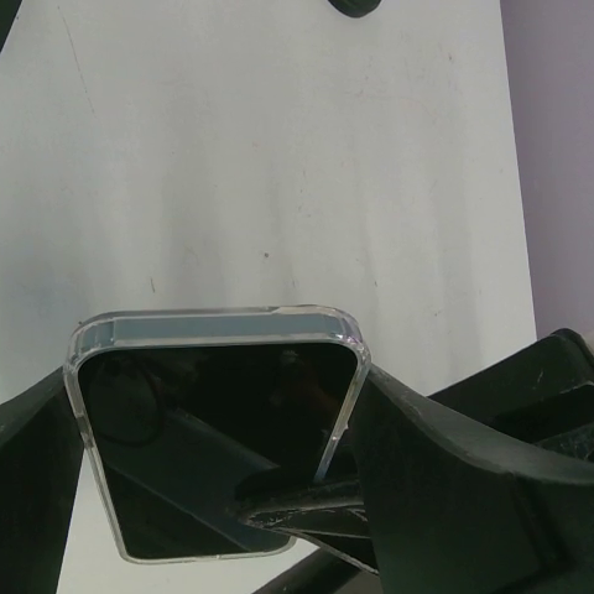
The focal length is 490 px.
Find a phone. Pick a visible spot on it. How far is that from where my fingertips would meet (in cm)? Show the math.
Where the fingertips would meet: at (219, 358), depth ~ 14.9 cm
Phone: at (192, 402), depth ~ 12.8 cm
Forward = object depth - fingertip depth = 12.8 - 14.9 = -2.1 cm
Right of the fingertips ~ -0.7 cm
Down from the fingertips ~ 0.9 cm
Distance = sqrt(forward**2 + right**2 + down**2) = sqrt((-2.1)**2 + (-0.7)**2 + 0.9**2) = 2.4 cm
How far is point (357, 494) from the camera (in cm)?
16.1
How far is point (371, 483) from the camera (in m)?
0.120
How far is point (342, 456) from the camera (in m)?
0.168
